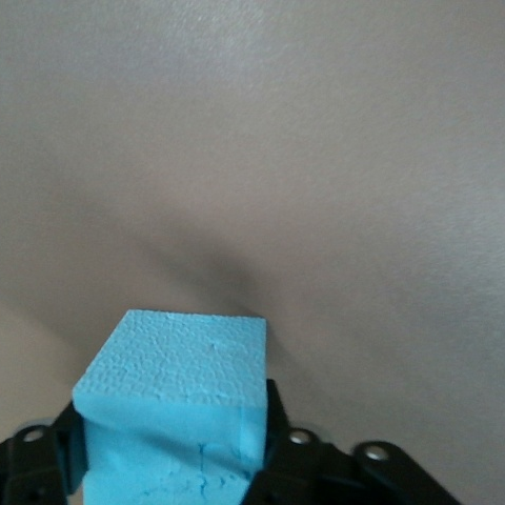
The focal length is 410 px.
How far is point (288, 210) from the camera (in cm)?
15.5
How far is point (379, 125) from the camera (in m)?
0.14
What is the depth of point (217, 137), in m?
0.15
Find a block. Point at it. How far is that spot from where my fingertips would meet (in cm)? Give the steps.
Where the fingertips would meet: at (180, 411), depth: about 16.4 cm
Block: at (168, 399), depth: about 12.1 cm
Ahead = object depth - fingertip depth = 12.1 - 16.4 = -4.3 cm
Right of the fingertips: about -0.1 cm
Down from the fingertips: about -2.0 cm
Straight-line distance = sqrt(ahead^2 + right^2 + down^2) = sqrt((-4.3)^2 + (-0.1)^2 + (-2.0)^2) = 4.7 cm
